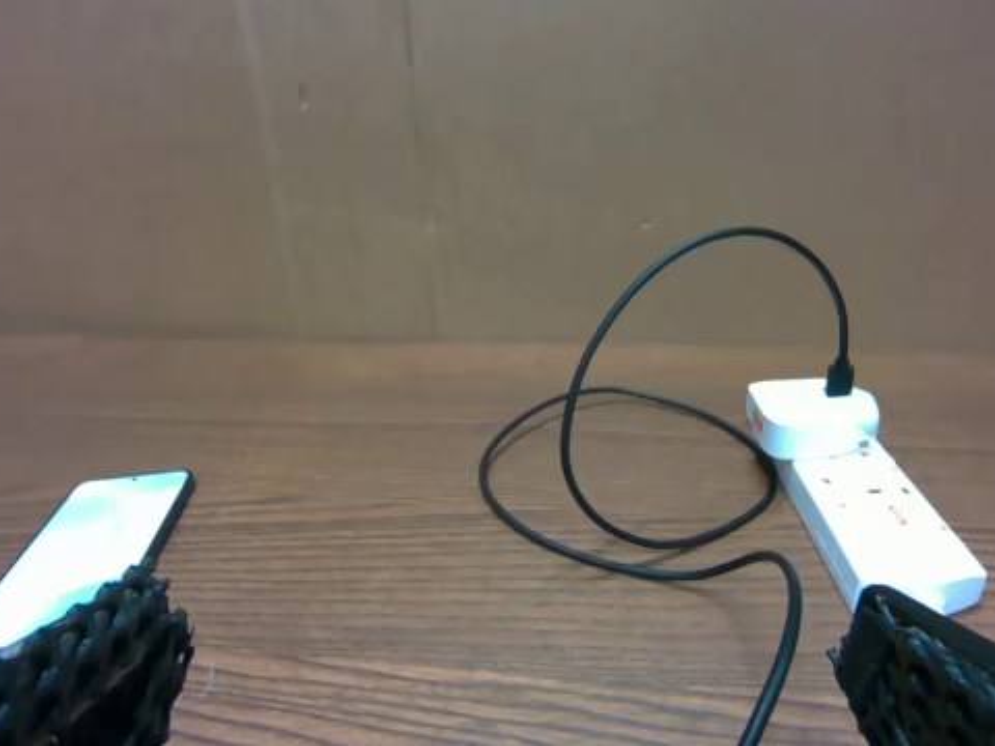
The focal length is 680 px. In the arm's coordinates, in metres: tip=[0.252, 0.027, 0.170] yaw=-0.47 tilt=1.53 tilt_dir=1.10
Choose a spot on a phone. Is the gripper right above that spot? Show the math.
Phone: at (104, 531)
Where the gripper would land: below the picture
Gap right in the picture ≈ -0.256 m
Gap up in the picture ≈ 0.237 m
Picture right, in the arm's axes = (cos(yaw), sin(yaw)) = (cos(-0.47), sin(-0.47)) = (0.892, -0.453)
Picture up, in the arm's axes = (-sin(yaw), cos(yaw)) = (0.453, 0.892)
Move = gap right · picture right + gap up · picture up = -0.256 · (0.892, -0.453) + 0.237 · (0.453, 0.892) = (-0.121, 0.327) m
Target = tip + move = (0.252, 0.027) + (-0.121, 0.327) = (0.131, 0.354) m
Length of the move = √((-0.121)² + 0.327²) = 0.349 m
Lined up (within 0.02 m)? 0.349 ≥ 0.02, so no
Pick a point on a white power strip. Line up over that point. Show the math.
White power strip: at (888, 546)
Where the gripper would land: below the picture
Gap right in the picture ≈ 0.173 m
Gap up in the picture ≈ 0.190 m
Picture right, in the arm's axes = (cos(yaw), sin(yaw)) = (cos(-0.47), sin(-0.47)) = (0.892, -0.453)
Picture up, in the arm's axes = (-sin(yaw), cos(yaw)) = (0.453, 0.892)
Move = gap right · picture right + gap up · picture up = 0.173 · (0.892, -0.453) + 0.190 · (0.453, 0.892) = (0.240, 0.091) m
Target = tip + move = (0.252, 0.027) + (0.240, 0.091) = (0.492, 0.118) m
Length of the move = √(0.240² + 0.091²) = 0.257 m
Lined up to begin with (within 0.02 m)? 0.257 ≥ 0.02, so no
